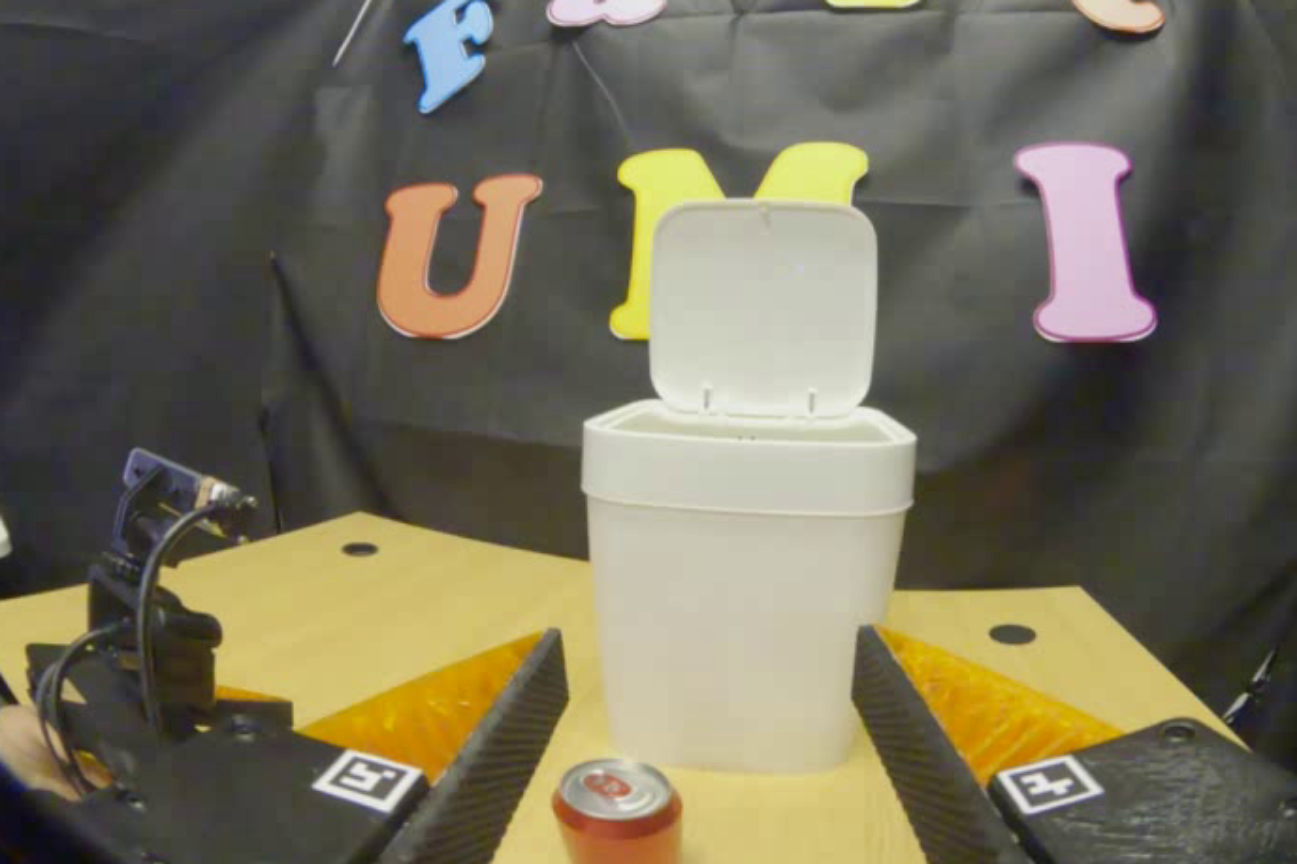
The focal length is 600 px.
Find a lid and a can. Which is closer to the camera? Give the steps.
Lid: pixel (767, 264), depth ≈ 48.3 cm
Can: pixel (616, 800), depth ≈ 21.5 cm
Comparison: 21.5 < 48.3
Closer to the camera: can
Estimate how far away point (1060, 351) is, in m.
0.633
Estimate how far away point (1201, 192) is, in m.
0.566
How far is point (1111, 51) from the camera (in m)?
0.601
